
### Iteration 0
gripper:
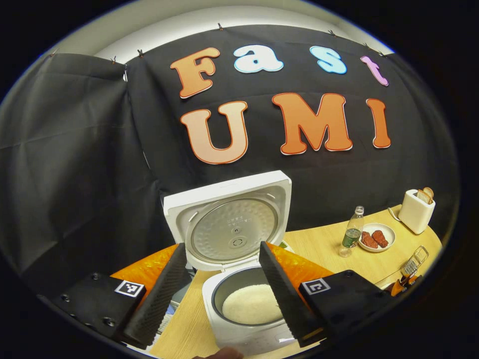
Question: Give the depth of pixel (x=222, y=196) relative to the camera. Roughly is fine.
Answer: 25 centimeters

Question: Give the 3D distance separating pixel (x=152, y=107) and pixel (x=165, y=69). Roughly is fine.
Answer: 28 centimeters

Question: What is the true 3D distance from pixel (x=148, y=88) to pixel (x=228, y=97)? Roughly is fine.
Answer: 51 centimeters

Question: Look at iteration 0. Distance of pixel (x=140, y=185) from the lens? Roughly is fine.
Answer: 74 centimeters


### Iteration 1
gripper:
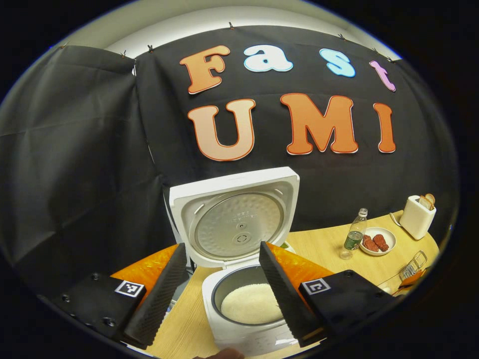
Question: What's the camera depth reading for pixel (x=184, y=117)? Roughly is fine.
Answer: 73 centimeters

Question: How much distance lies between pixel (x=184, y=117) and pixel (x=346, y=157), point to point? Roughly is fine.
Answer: 82 centimeters

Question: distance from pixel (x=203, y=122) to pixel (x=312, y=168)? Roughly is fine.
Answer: 56 centimeters

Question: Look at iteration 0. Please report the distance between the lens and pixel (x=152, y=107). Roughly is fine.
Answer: 72 centimeters

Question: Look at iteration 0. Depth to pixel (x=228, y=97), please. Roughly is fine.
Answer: 63 centimeters


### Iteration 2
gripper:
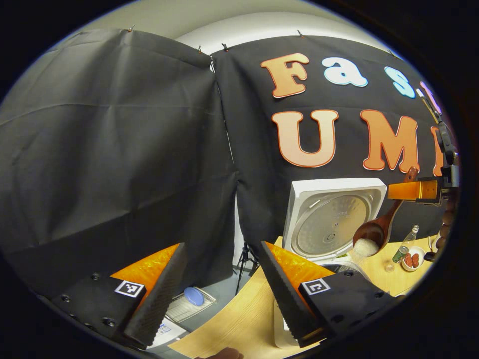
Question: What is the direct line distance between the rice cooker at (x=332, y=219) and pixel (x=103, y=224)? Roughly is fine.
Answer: 60 centimeters


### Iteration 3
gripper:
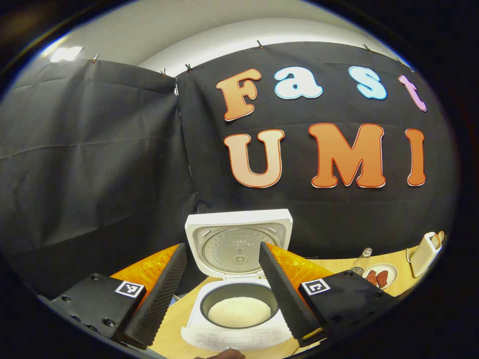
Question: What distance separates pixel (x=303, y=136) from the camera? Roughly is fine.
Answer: 64 centimeters

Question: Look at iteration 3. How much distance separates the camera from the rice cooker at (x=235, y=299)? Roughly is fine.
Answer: 36 centimeters

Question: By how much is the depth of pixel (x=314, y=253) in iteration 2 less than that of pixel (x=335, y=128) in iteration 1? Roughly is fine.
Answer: 23 centimeters

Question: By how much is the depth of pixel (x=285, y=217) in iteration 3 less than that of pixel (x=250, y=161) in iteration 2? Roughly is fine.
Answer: 64 centimeters

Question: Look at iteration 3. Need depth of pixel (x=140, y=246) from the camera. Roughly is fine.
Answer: 61 centimeters

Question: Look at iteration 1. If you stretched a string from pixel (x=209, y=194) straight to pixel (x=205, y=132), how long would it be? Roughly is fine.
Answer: 58 centimeters

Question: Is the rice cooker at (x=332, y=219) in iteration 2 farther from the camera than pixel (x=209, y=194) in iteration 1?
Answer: yes

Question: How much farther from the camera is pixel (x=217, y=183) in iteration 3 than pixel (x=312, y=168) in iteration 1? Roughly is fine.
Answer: 32 centimeters

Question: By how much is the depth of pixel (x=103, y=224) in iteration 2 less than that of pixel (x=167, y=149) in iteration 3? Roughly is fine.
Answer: 53 centimeters

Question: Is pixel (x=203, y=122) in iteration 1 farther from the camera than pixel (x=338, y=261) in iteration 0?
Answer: yes

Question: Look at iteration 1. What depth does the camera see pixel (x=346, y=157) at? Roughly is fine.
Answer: 59 centimeters

